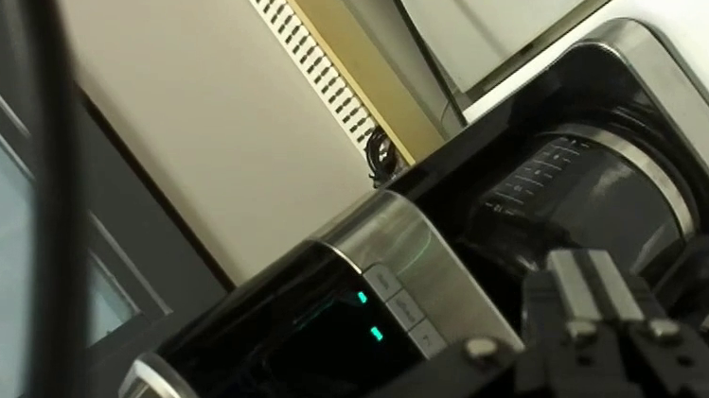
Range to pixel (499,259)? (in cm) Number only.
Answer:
35.6
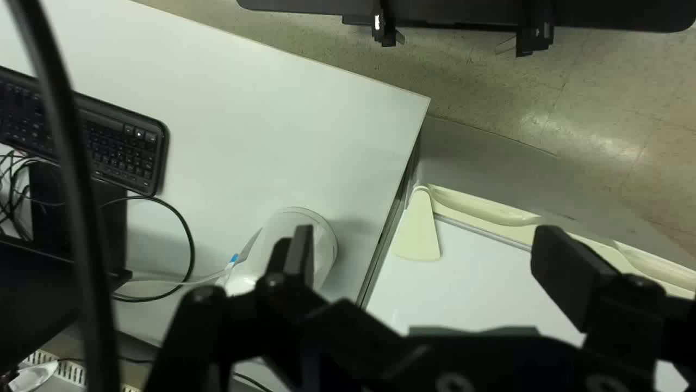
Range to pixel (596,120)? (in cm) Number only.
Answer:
137.2
